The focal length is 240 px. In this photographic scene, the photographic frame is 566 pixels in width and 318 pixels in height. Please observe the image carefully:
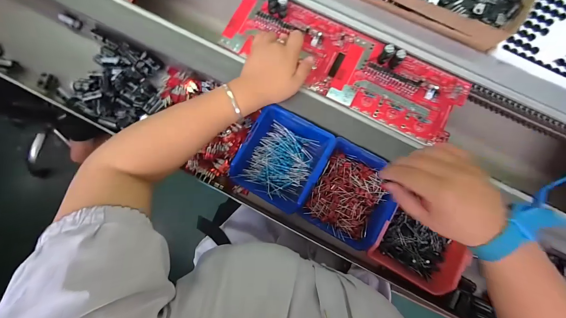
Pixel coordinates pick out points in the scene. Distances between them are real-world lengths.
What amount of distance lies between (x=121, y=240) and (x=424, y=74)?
0.46 m

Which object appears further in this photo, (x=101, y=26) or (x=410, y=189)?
(x=101, y=26)

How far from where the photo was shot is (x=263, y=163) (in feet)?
1.28

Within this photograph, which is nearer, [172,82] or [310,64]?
[310,64]

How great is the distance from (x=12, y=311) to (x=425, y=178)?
0.34 m

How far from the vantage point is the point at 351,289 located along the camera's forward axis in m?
0.28

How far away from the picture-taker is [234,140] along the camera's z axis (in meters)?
0.39

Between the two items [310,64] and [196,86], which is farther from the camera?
[196,86]

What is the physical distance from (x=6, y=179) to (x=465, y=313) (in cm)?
196.6

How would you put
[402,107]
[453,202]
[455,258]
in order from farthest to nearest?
[402,107] > [455,258] > [453,202]

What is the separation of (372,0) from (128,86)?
0.45m

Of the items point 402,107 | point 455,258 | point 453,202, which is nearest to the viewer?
point 453,202

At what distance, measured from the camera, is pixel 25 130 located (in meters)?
1.23

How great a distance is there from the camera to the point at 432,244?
1.191 ft

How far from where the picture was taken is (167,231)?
48.3 cm

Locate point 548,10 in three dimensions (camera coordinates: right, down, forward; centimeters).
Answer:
(42.2, -23.6, 37.9)

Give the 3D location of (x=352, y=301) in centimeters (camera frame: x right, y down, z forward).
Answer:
(7.7, 15.8, 26.4)

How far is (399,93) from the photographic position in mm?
384

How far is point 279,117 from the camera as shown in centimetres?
40.2

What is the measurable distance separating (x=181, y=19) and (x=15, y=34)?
0.31m

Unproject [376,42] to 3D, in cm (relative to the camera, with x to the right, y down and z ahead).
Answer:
(15.6, -19.4, 39.7)

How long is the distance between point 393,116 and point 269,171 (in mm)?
214

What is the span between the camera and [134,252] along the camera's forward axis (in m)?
0.20
